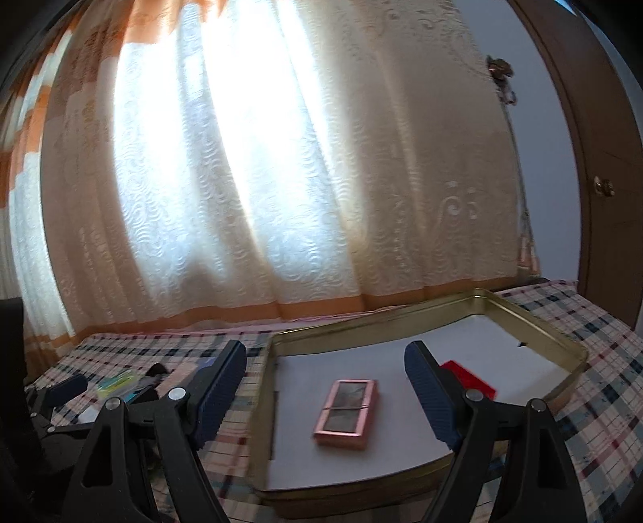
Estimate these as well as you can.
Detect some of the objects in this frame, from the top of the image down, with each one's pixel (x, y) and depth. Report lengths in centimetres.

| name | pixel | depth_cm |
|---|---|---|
| black plastic object | [157, 369] | 25.1 |
| red object | [468, 380] | 17.5 |
| pink rectangular box | [345, 421] | 17.6 |

